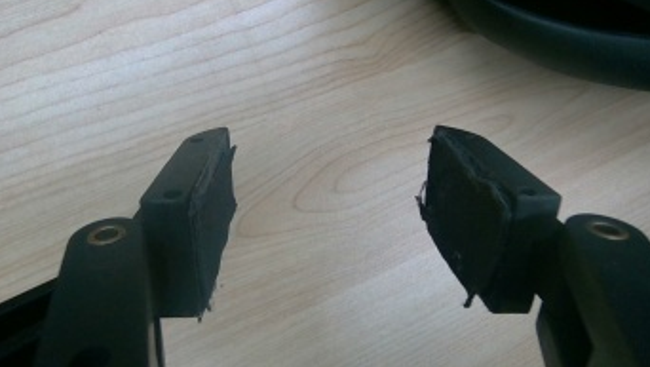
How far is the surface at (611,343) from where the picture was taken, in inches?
2.3 inches
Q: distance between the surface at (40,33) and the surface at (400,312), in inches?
8.6 inches
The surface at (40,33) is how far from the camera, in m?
0.185 meters
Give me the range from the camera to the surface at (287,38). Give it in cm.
20.6 centimeters
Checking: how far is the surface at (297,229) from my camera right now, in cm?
19.9 centimeters
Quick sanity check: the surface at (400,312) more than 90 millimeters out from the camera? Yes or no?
Yes
